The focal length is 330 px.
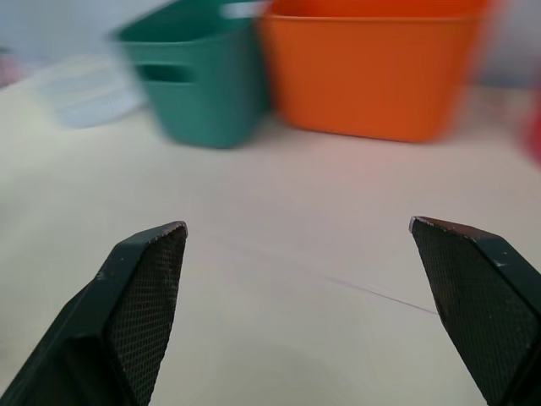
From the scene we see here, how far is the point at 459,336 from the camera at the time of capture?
7.7 centimetres

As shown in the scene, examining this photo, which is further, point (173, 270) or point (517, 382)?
point (173, 270)

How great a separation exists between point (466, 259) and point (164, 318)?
7.0cm

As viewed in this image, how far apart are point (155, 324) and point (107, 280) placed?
1.6 centimetres

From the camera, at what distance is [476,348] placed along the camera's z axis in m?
0.070

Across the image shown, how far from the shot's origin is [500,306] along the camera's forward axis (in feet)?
0.207

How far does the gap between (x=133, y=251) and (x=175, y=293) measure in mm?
23

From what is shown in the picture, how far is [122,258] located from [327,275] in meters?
0.235

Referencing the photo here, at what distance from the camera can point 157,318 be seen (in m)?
0.073

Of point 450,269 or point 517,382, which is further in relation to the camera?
point 450,269

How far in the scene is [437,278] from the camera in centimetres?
8.8

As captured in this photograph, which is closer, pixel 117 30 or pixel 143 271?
pixel 143 271

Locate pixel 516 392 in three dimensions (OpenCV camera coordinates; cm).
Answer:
(4.5, 3.4, 6.0)

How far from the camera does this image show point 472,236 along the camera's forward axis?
7.5 centimetres

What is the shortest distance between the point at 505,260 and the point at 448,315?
2.3 cm

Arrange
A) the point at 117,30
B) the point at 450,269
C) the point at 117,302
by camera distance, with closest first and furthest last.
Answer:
the point at 117,302 → the point at 450,269 → the point at 117,30

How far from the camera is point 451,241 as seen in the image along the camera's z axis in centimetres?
8.0

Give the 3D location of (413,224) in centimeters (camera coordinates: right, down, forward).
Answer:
(4.4, 0.6, 10.3)

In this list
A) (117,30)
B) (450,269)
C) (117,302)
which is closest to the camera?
(117,302)

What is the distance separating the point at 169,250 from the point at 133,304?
0.078 feet

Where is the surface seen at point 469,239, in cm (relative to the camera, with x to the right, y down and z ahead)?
(4.4, 0.8, 7.3)

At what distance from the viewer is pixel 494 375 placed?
0.065m

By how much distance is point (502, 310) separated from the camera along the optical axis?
0.063 meters
